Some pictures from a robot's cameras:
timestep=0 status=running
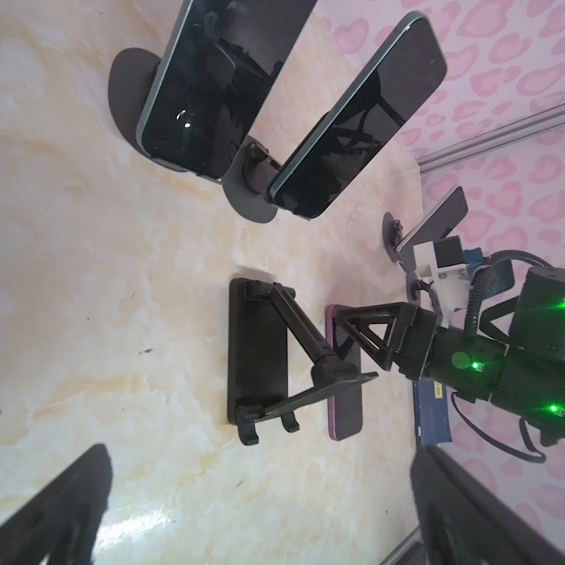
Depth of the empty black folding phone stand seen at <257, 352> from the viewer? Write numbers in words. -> twenty-eight centimetres
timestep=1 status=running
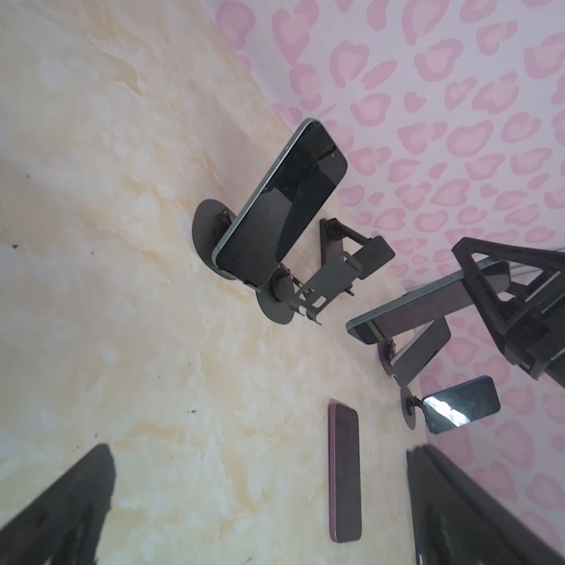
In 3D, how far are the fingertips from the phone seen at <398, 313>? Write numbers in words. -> twenty-five centimetres
